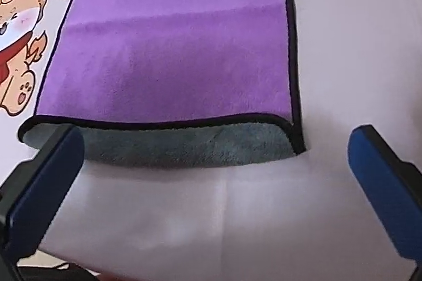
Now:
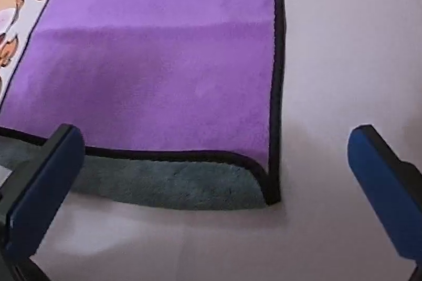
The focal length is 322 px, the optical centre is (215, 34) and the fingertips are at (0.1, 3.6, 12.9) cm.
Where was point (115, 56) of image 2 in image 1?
[145, 43]
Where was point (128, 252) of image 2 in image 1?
[178, 212]
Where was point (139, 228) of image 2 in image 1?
[187, 188]
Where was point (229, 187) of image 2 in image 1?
[264, 142]
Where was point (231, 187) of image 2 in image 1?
[265, 141]
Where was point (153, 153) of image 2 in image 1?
[193, 121]
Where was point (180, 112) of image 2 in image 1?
[213, 85]
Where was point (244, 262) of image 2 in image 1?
[281, 205]
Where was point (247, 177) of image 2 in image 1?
[278, 132]
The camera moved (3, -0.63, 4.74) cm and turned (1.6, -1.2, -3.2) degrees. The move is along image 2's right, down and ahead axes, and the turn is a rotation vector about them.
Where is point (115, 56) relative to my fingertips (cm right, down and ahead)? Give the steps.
In image 1: (145, 43)
Lens distortion: too large to triangulate
Depth by eye ~ 30.3 cm
Right of the camera ~ -9.8 cm
Down from the camera ~ 2.2 cm
Offset = (right, down, depth) - fingertips = (-9.8, 2.2, 30.3) - (0.1, 3.6, 12.9) = (-9.9, -1.4, 17.4) cm
Would the fingertips close on that exact spot? no
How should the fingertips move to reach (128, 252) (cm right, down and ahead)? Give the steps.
In image 1: (178, 212)
Lens distortion: too large to triangulate
Depth by eye ~ 19.6 cm
Right of the camera ~ -6.6 cm
Down from the camera ~ 16.6 cm
Offset = (right, down, depth) - fingertips = (-6.6, 16.6, 19.6) - (0.1, 3.6, 12.9) = (-6.7, 13.0, 6.7) cm
Would the fingertips close on that exact spot? no
